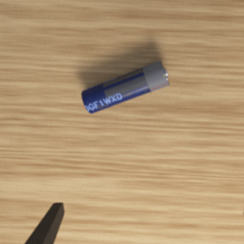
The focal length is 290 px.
how about the battery, up or down from the tool axis in the gripper cam?
(A) up
(B) down
(A) up
Is the battery on the left or right of the gripper as seen in the photo?
(A) right
(B) left
(B) left
The battery: still ahead of the fingertips after they advance 1.9 inches in the direction they face?
(A) Yes
(B) No
(A) Yes
